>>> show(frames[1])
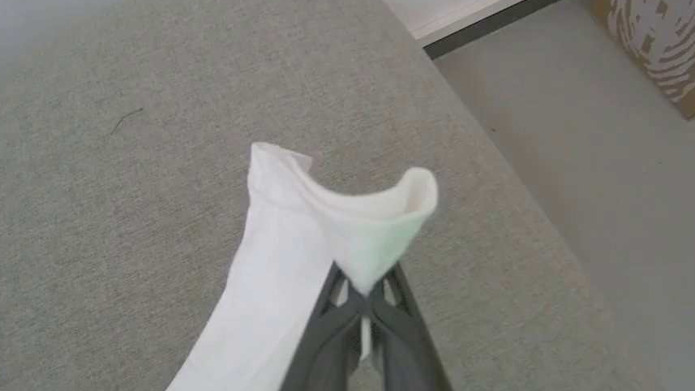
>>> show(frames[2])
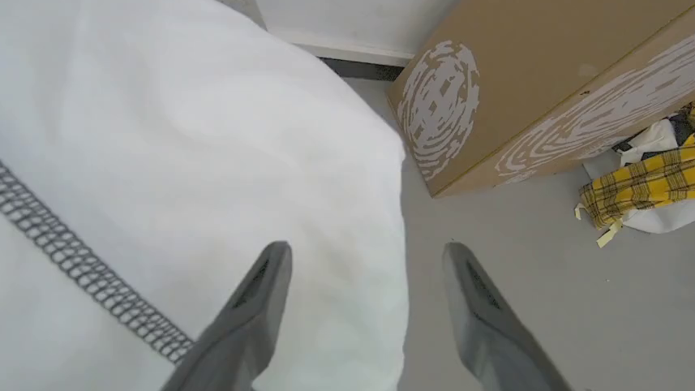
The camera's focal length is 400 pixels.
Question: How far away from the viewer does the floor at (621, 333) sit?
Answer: approximately 80.3 centimetres

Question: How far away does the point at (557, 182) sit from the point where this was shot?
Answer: approximately 93.1 centimetres

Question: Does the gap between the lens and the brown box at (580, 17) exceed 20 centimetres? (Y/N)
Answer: Y

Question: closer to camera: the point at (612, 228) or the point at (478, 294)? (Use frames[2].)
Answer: the point at (478, 294)

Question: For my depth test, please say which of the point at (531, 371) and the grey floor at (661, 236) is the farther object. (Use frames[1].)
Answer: the grey floor at (661, 236)

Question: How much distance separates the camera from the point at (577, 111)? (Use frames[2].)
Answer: approximately 54.3 centimetres

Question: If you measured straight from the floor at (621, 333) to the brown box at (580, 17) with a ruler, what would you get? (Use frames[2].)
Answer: approximately 68.1 centimetres

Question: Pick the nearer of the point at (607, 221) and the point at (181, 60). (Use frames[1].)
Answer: the point at (181, 60)

